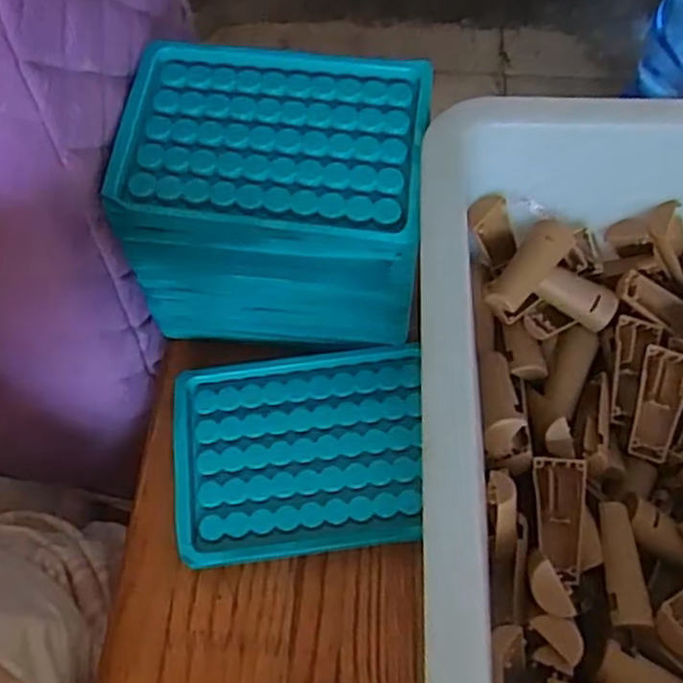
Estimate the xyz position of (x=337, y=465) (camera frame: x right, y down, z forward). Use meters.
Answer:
(-0.002, 0.059, 0.364)

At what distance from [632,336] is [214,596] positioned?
225 mm

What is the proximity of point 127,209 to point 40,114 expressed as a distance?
53mm

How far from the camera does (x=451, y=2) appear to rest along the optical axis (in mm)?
1318

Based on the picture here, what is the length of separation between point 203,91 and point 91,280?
99 mm

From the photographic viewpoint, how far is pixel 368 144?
325 millimetres

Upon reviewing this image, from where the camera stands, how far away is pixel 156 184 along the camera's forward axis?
1.039 ft

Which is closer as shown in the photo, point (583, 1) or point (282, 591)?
point (282, 591)

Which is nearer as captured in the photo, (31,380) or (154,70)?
(154,70)

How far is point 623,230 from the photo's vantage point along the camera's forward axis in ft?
1.167

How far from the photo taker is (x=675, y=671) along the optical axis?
0.297m

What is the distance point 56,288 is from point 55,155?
0.066m

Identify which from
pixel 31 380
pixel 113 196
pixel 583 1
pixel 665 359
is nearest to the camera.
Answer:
pixel 113 196

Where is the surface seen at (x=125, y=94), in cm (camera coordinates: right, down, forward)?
(-9.6, -11.0, 33.3)

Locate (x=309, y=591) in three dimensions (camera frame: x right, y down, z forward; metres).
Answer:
(-0.015, 0.115, 0.352)

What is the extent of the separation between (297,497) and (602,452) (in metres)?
0.137

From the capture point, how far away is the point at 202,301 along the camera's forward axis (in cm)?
36.9

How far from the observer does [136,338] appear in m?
0.390

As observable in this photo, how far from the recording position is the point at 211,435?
0.370 m

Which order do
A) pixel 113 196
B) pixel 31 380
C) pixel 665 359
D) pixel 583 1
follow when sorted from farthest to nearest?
pixel 583 1 → pixel 31 380 → pixel 665 359 → pixel 113 196

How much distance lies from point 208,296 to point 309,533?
0.121 m

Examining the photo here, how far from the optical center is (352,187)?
318 millimetres

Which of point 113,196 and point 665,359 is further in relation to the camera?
point 665,359
